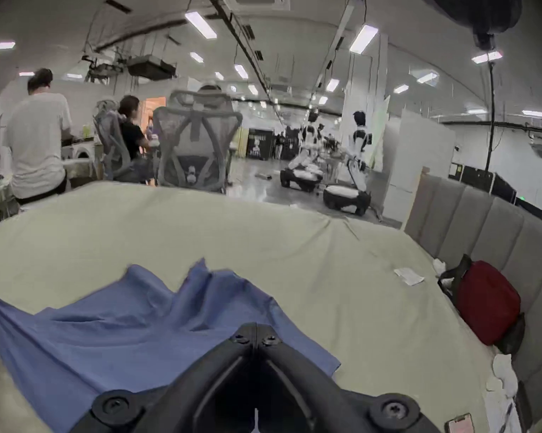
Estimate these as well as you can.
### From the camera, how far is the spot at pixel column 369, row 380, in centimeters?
21.5

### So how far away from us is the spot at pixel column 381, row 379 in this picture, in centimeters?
21.6

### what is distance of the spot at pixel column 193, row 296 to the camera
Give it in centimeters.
30.4

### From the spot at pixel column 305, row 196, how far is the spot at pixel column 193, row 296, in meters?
3.181

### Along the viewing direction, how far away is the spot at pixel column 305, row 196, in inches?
132.5

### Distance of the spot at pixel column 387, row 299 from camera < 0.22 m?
No

